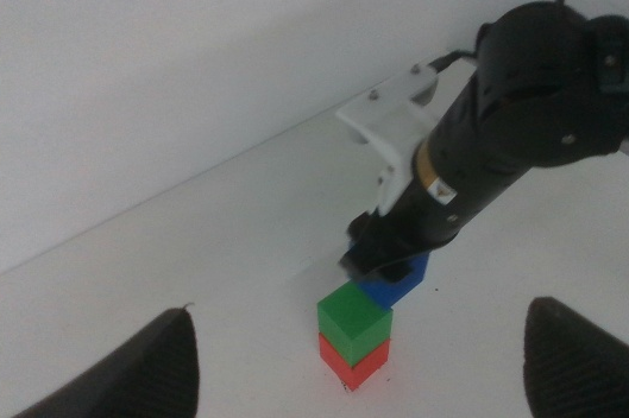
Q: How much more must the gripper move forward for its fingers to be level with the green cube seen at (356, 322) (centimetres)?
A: 30.2 centimetres
